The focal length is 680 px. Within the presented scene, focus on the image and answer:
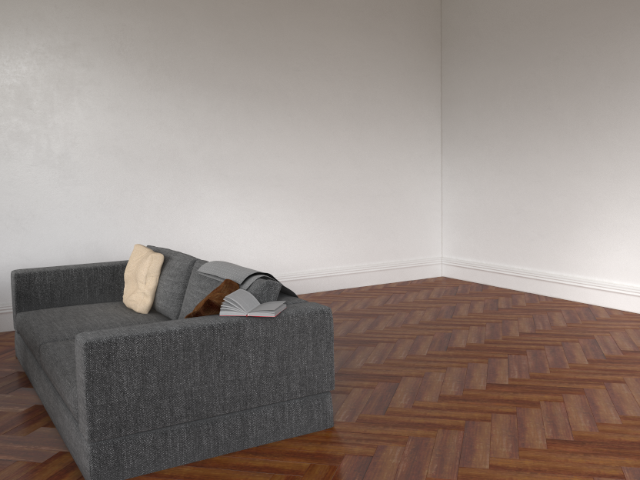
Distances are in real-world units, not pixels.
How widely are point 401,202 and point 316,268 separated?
137 cm

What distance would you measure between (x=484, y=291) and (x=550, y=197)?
124cm

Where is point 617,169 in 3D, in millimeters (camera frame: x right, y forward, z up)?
(2751, 6215, 651)

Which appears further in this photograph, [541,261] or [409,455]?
[541,261]

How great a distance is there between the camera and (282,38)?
7152 millimetres

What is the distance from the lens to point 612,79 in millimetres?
6187

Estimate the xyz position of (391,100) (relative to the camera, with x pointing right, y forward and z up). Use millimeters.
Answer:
(829, 7901, 1625)

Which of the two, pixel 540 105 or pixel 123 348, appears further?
pixel 540 105

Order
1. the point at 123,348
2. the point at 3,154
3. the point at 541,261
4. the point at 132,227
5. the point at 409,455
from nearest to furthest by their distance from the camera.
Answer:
the point at 123,348
the point at 409,455
the point at 3,154
the point at 132,227
the point at 541,261

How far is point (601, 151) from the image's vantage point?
20.8 feet

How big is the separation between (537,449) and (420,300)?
3748mm

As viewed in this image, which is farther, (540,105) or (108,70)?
(540,105)

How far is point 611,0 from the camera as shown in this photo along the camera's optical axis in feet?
20.2

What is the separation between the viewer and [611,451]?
10.4 feet

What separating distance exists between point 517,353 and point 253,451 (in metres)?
2.37

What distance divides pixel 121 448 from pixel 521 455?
1.83 meters

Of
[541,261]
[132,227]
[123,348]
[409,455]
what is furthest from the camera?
[541,261]

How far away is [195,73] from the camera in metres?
6.72

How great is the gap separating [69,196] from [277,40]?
2634 millimetres

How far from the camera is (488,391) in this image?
13.4 feet

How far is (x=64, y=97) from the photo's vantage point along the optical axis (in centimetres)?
614

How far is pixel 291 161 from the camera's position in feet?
24.0

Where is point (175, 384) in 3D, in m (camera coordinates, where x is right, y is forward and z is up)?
(-0.66, 3.14, -0.66)
